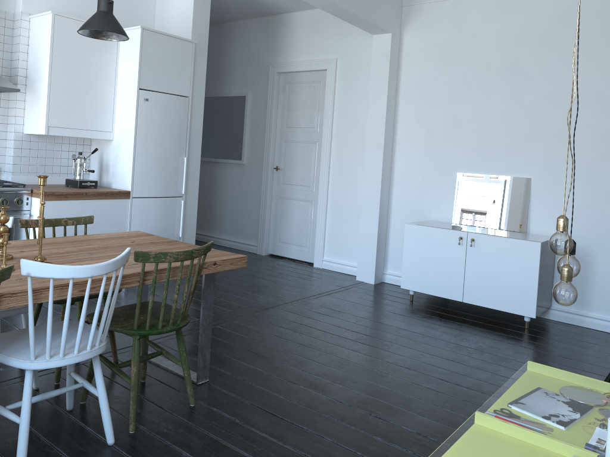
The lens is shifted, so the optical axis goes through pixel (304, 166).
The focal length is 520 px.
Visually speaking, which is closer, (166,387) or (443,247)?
(166,387)

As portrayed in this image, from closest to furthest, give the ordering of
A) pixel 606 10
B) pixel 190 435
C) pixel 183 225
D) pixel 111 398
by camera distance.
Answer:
1. pixel 190 435
2. pixel 111 398
3. pixel 606 10
4. pixel 183 225

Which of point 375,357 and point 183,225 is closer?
point 375,357

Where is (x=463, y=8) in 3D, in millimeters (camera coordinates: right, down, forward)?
(1578, -1578, 5232)

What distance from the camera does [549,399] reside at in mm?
7721

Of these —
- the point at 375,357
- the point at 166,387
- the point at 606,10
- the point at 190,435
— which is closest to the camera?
the point at 190,435

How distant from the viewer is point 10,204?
13.5 feet

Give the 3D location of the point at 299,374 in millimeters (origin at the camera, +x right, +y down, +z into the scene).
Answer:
(-30, 1234, 3101)

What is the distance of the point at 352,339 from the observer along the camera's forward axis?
12.4ft

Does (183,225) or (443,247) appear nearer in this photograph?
(443,247)

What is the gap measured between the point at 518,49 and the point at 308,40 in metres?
2.51

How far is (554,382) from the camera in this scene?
763 cm

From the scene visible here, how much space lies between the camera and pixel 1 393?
2.63 meters

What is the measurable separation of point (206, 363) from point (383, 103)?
344cm

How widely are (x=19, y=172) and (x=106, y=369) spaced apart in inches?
95.7

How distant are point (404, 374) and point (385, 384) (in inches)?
8.4

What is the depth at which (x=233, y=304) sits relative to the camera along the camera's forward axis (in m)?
4.44

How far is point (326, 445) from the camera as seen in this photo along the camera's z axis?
2346 mm

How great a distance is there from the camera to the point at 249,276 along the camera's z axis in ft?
18.0

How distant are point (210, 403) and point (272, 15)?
5187 millimetres

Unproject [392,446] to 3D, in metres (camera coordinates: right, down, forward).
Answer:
(0.40, 1.27, 2.38)

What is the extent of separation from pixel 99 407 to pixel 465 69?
4.27 meters

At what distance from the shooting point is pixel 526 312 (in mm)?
4250
